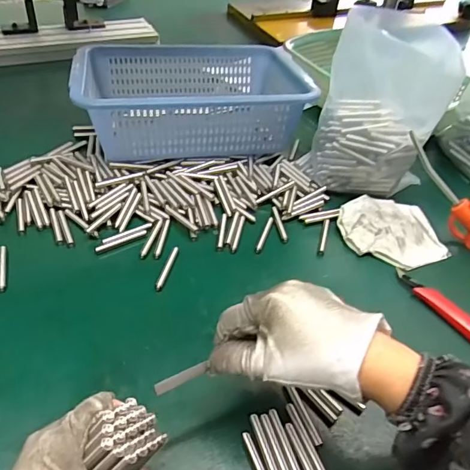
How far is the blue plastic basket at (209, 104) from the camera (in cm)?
64.5
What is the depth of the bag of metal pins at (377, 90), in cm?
55.2
